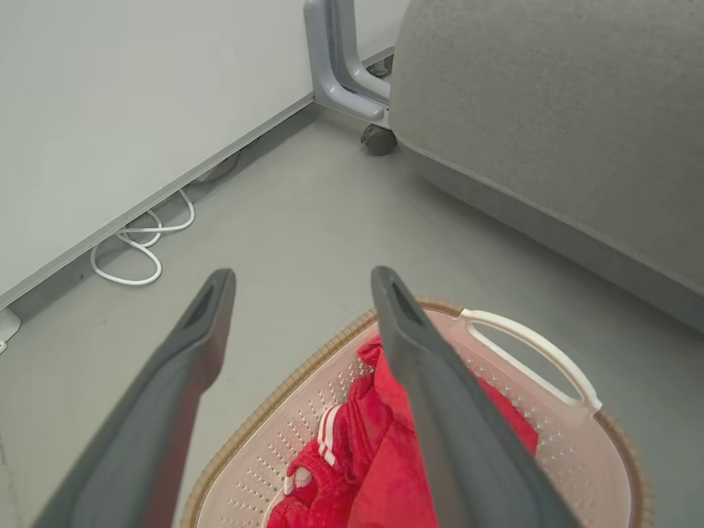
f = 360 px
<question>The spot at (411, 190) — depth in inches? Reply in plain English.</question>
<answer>It's 25.5 in away.</answer>
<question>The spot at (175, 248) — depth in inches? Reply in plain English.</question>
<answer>It's 23.5 in away.</answer>
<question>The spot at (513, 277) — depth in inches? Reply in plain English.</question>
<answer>It's 21.1 in away.</answer>
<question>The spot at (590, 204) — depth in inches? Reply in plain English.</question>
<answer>It's 15.4 in away.</answer>
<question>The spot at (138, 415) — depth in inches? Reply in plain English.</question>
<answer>It's 2.4 in away.</answer>
